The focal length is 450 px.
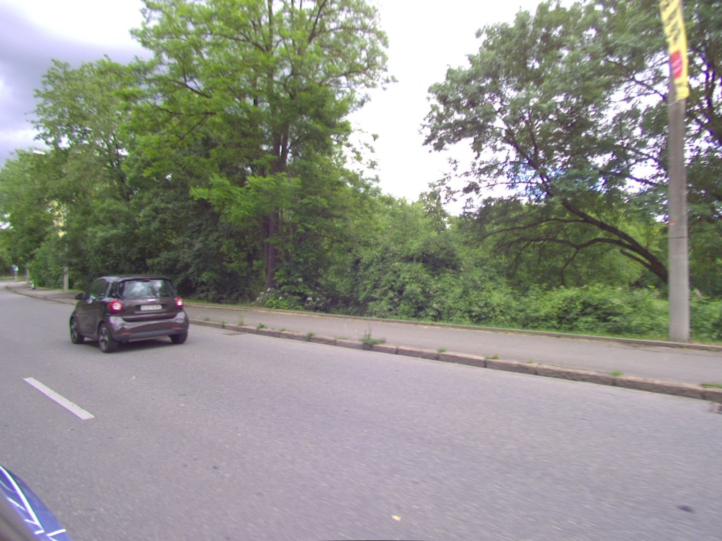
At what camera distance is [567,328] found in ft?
33.2

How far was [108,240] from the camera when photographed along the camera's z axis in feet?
77.4

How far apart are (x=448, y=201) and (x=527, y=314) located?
39.0ft

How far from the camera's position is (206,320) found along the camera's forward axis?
29.4 feet

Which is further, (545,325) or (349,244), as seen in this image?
(349,244)

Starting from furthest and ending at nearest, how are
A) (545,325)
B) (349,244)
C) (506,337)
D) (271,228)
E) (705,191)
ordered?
(349,244), (271,228), (705,191), (545,325), (506,337)

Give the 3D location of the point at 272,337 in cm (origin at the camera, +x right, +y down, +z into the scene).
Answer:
(-210, 156, 1085)

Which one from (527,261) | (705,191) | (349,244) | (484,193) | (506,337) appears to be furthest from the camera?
(527,261)

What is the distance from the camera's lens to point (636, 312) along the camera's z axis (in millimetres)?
9737

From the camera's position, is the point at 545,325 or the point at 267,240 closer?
the point at 545,325

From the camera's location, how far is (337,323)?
1209 centimetres

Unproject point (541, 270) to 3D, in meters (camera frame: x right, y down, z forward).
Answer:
(9.10, 0.02, 22.33)

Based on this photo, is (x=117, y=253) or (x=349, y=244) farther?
(x=117, y=253)

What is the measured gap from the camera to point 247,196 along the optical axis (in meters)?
15.3

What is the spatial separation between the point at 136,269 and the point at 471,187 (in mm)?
19420

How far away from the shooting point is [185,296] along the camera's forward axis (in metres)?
8.65

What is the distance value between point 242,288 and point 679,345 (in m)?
17.1

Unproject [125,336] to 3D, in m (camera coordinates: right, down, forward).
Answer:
(-4.24, 1.16, 8.29)

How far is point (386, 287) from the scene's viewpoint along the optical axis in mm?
13110

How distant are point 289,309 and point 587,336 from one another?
1012 centimetres

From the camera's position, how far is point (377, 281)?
13.5m

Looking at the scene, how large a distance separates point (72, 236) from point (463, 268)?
32.7 m

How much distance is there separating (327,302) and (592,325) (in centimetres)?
930
